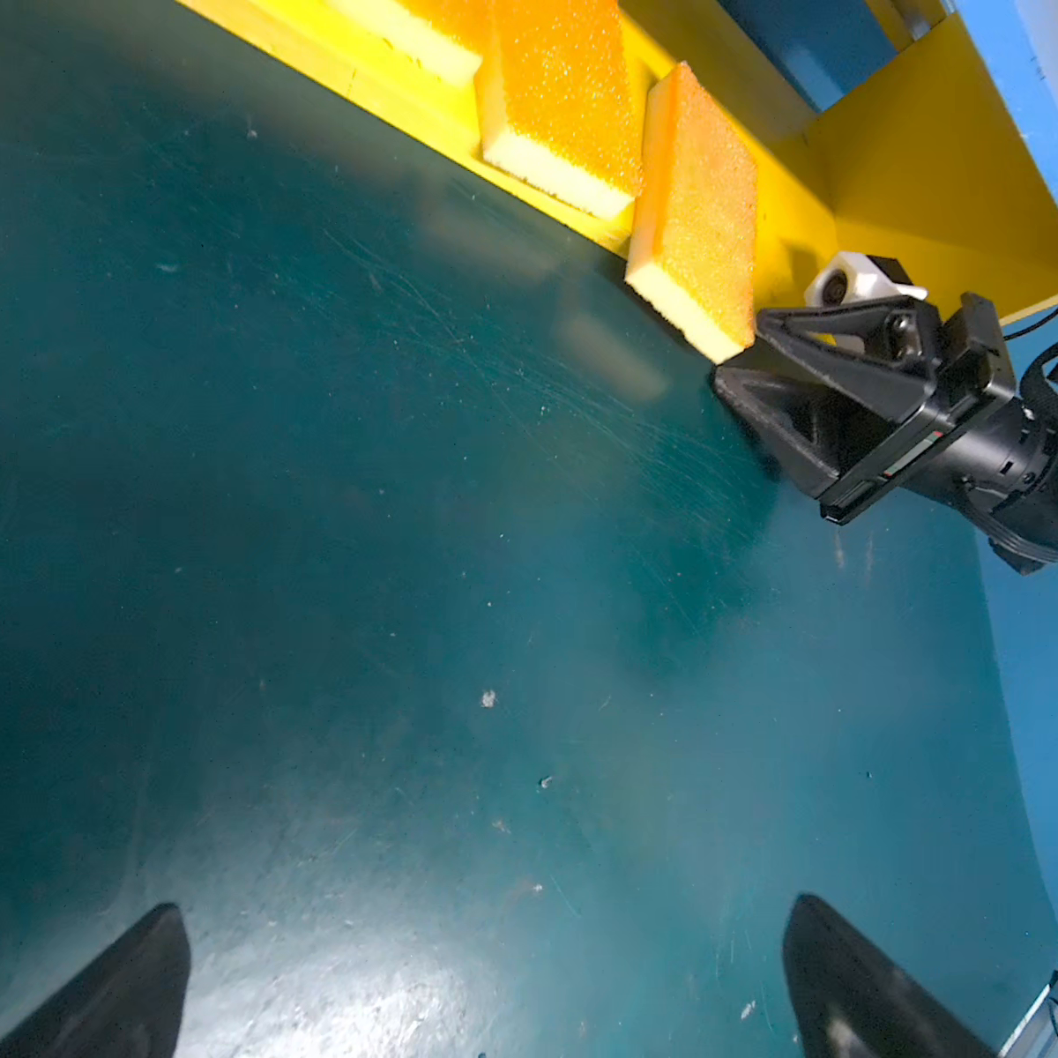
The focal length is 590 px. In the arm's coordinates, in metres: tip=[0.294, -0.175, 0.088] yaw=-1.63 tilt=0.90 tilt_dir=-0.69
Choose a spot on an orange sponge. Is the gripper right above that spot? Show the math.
Orange sponge: pixel (455, 41)
Going straight down, the gripper lands at: (300, 839)
Offset right in the picture ≈ 0.023 m
Offset up in the picture ≈ 0.229 m
Picture right, in the arm's axes = (cos(yaw), sin(yaw)) = (cos(-1.63), sin(-1.63)) = (-0.059, -0.998)
Picture up, in the arm's axes = (-sin(yaw), cos(yaw)) = (0.998, -0.059)
Move = offset right × picture right + offset up × picture up = 0.023 × (-0.059, -0.998) + 0.229 × (0.998, -0.059) = (0.227, -0.036) m
New position = tip + move = (0.294, -0.175) + (0.227, -0.036) = (0.521, -0.211) m
Distance to move = √(0.227² + (-0.036)²) = 0.230 m
Lined up (within 0.02 m)? 0.230 ≥ 0.02, so no
